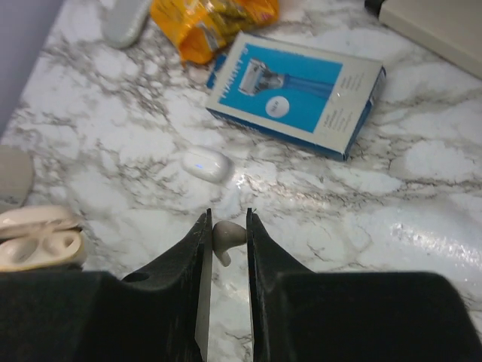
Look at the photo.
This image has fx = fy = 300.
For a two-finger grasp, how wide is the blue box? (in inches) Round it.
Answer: Something like 5 inches.
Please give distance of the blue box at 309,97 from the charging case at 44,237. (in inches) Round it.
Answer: Close to 12 inches.
